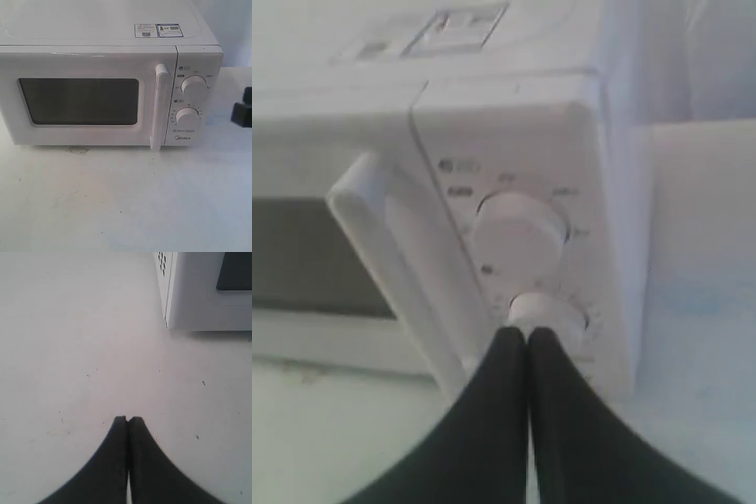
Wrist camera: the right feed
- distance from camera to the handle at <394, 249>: 10 inches
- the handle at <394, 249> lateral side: left
